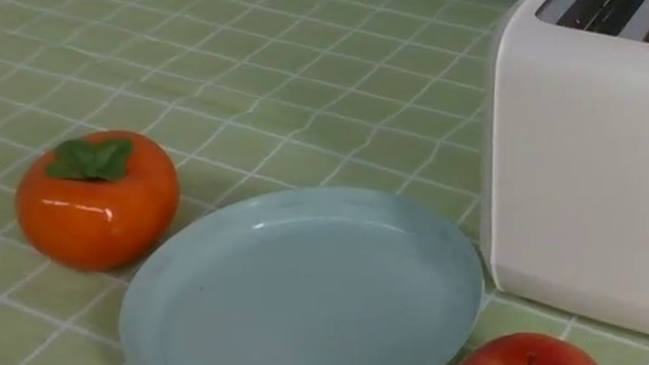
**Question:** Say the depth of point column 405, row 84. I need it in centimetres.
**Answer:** 79.9cm

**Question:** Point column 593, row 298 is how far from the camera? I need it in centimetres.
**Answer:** 52.8cm

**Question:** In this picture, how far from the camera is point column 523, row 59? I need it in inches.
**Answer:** 19.0in

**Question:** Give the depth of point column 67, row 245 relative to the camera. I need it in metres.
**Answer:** 0.625m

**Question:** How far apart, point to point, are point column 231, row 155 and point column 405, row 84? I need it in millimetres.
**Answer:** 140mm

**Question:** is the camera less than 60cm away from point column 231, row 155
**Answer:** no

